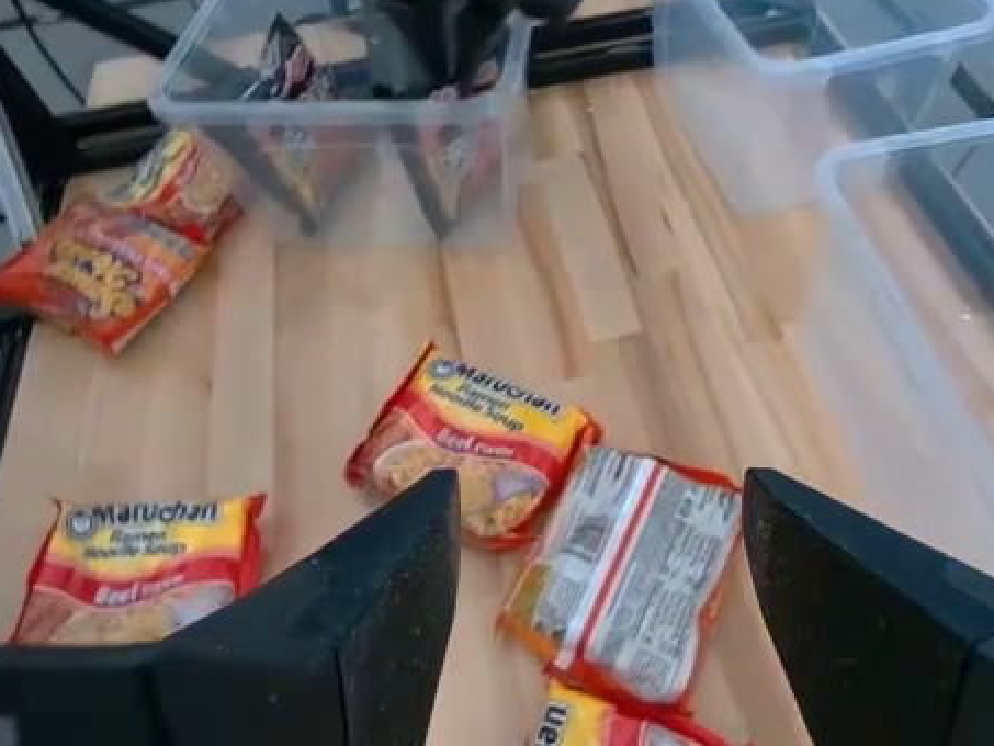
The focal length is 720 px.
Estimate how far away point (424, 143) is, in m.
0.47
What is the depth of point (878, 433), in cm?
47.5
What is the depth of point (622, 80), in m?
0.70
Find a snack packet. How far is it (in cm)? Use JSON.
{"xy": [145, 564], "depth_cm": 42.1}
